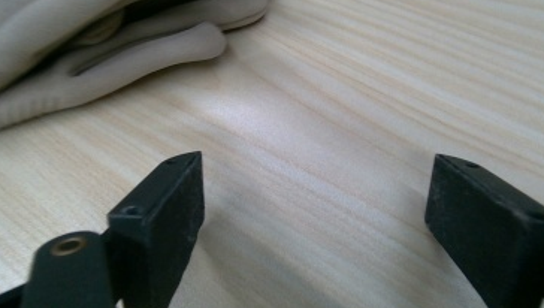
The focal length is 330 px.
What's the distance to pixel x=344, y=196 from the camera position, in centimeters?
11.4 centimeters
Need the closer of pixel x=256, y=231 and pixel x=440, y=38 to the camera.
Pixel x=256, y=231
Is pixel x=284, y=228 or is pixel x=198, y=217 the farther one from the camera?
Pixel x=284, y=228
